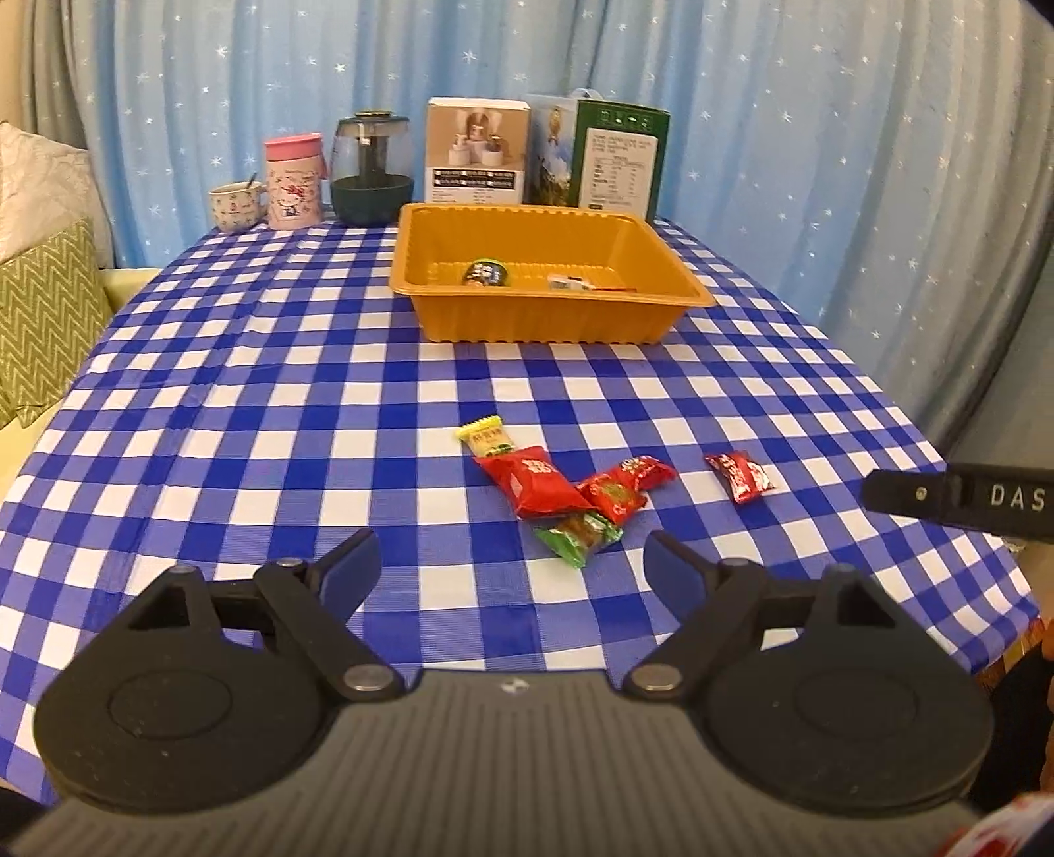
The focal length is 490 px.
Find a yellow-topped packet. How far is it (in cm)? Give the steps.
Pixel: (486, 439)
Endpoints: (466, 446), (506, 431)
Size in the image = √((506 - 466)² + (446 - 431)²) = 43 px
Real size ≈ 2.7 cm
Distance from the camera = focal length × real size / size in the image = 490 × 2.7 / 43 = 30.8 cm
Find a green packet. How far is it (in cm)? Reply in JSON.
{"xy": [580, 536], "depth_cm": 25.0}
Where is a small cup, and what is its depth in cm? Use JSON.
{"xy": [234, 206], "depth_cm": 60.5}
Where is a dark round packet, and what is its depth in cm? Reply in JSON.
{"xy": [485, 272], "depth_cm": 48.1}
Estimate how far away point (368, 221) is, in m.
0.65
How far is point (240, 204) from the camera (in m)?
0.61
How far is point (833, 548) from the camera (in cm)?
26.4
